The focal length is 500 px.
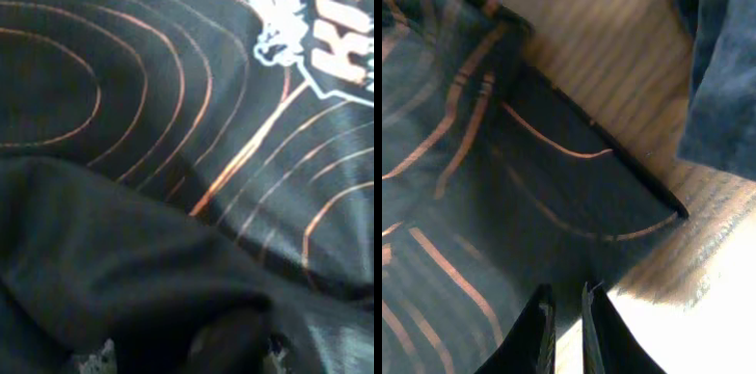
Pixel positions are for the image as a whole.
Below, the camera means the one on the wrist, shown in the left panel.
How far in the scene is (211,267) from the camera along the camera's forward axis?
11.8 centimetres

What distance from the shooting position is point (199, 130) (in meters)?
0.149

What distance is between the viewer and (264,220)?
0.499 ft

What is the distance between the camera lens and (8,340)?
11.6 cm

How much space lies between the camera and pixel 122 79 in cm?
14.2

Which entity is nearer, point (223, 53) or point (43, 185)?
point (43, 185)

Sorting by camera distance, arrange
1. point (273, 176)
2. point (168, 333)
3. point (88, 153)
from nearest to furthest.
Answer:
point (168, 333) < point (88, 153) < point (273, 176)

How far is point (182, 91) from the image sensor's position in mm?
149

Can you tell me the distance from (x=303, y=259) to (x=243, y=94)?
0.054m

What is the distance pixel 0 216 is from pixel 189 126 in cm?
5.9

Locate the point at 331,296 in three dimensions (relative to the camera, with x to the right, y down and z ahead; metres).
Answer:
(0.045, 0.034, 0.156)

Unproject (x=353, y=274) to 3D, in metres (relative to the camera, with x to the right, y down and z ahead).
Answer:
(0.053, 0.028, 0.160)

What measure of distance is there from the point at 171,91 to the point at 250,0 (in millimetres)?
42

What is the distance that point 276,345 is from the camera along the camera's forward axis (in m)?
0.087

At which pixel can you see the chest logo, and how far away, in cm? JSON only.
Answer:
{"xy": [310, 7], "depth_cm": 16.7}

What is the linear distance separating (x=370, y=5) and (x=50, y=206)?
137mm

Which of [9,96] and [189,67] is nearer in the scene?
[9,96]

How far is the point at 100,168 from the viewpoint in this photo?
0.444ft
